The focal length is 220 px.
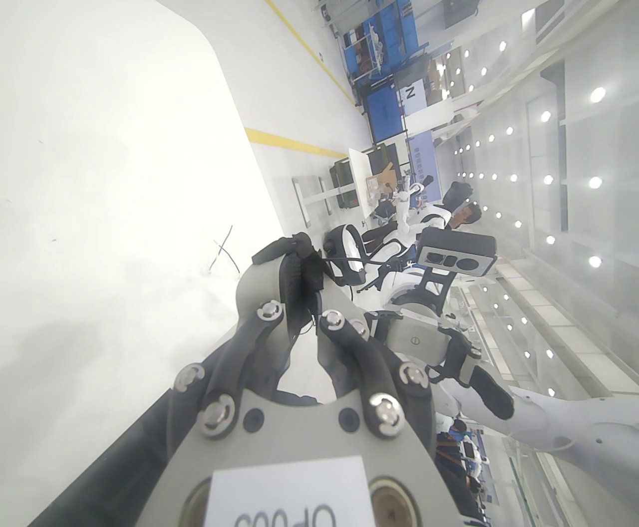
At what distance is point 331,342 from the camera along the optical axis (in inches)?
3.37

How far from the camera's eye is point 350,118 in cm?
442.9

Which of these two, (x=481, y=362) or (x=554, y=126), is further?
(x=554, y=126)

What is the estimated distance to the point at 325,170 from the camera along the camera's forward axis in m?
2.861

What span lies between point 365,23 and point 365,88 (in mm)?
1000

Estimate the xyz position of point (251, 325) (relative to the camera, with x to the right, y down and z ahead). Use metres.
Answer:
(-0.022, 0.025, 0.088)

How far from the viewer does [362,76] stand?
468.4 centimetres

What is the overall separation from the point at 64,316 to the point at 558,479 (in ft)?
23.538

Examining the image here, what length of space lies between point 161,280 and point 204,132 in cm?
31.5

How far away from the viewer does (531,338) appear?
495.2 cm

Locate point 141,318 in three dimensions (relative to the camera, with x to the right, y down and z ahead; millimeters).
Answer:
(-227, 78, 305)

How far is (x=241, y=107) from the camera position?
1618 mm

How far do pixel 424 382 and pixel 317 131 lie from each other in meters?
3.251

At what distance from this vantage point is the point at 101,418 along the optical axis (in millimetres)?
255

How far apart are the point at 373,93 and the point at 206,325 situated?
6.184m

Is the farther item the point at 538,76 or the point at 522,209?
the point at 522,209

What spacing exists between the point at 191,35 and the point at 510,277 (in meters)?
7.336

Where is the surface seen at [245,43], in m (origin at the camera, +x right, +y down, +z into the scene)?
(-0.496, -1.753, 1.785)

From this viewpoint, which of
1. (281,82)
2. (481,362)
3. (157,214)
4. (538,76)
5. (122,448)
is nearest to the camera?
(481,362)

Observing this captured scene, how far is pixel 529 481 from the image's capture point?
4.135m

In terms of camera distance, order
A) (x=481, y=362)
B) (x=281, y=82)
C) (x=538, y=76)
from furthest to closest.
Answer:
1. (x=538, y=76)
2. (x=281, y=82)
3. (x=481, y=362)

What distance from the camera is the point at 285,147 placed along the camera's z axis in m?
2.089

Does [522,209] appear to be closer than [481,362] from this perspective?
No
